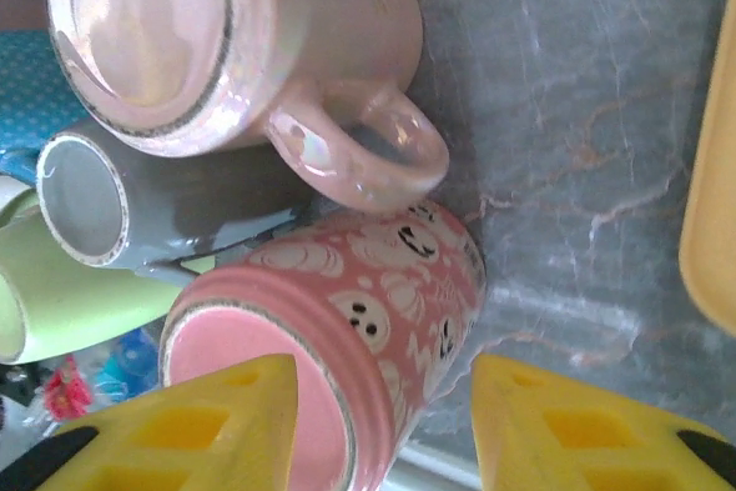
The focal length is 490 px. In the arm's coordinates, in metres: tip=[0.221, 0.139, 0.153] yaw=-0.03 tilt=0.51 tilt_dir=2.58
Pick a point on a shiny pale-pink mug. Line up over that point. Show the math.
Shiny pale-pink mug: at (217, 16)
Spot straight below the gripper: (522, 215)
Offset right in the picture ≈ -0.056 m
Offset up in the picture ≈ 0.072 m
Picture right, in the arm's axes = (cos(yaw), sin(yaw)) = (cos(-0.03), sin(-0.03)) = (1.000, -0.030)
Picture up, in the arm's axes = (-sin(yaw), cos(yaw)) = (0.030, 1.000)
Move = offset right × picture right + offset up × picture up = -0.056 × (1.000, -0.030) + 0.072 × (0.030, 1.000) = (-0.054, 0.074) m
New position = tip + move = (0.221, 0.139) + (-0.054, 0.074) = (0.167, 0.213) m
Length of the move = √((-0.054)² + 0.074²) = 0.092 m
Lined up to begin with (within 0.02 m)? 0.092 ≥ 0.02, so no
